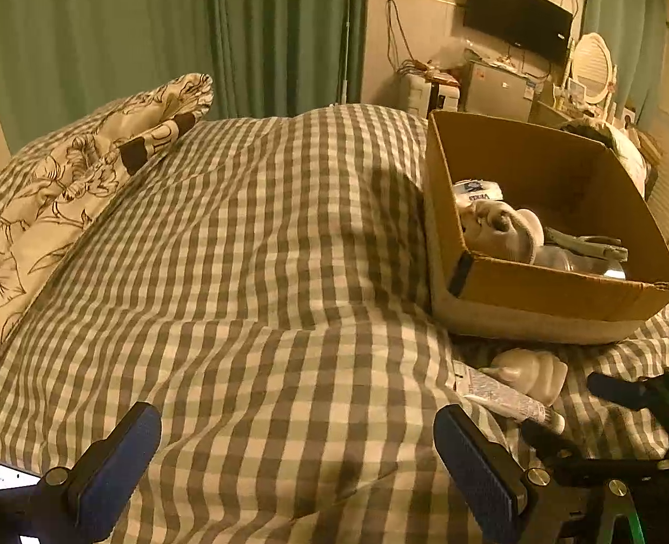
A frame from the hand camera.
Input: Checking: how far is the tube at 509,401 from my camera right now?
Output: 0.190 metres
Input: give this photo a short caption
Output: cardboard box on a checked bed
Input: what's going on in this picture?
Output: a gripper's dark jaws reach over a checked bedspread in a bedroom, with an open cardboard box of odds and ends and a couple of loose items on the bed.
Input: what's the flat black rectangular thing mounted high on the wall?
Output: it looks like a flat-screen tv.
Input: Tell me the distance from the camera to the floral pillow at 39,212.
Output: 0.263 metres
